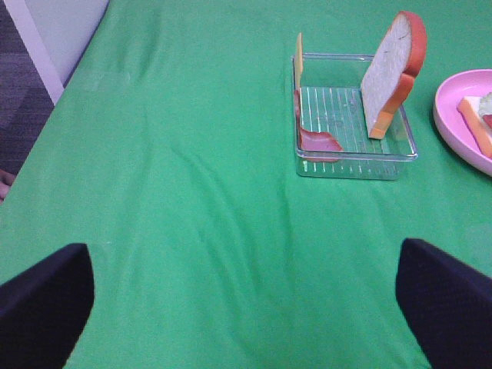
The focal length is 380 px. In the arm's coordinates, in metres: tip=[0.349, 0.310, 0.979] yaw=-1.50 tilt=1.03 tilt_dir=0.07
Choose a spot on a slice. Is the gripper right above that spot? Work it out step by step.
Slice: pixel (387, 84)
Spot straight below the gripper: below the picture
Error right in the picture ~ 0.178 m
Error up in the picture ~ 0.313 m
Picture right, in the arm's axes = (cos(yaw), sin(yaw)) = (cos(-1.50), sin(-1.50)) = (0.071, -0.997)
Picture up, in the arm's axes = (-sin(yaw), cos(yaw)) = (0.997, 0.071)
Move = error right * picture right + error up * picture up = 0.178 * (0.071, -0.997) + 0.313 * (0.997, 0.071) = (0.325, -0.155) m
New position = tip + move = (0.349, 0.310) + (0.325, -0.155) = (0.674, 0.155) m
Distance to move = sqrt(0.325**2 + (-0.155)**2) = 0.360 m
Lined up (within 0.02 m)? 0.360 >= 0.02, so no
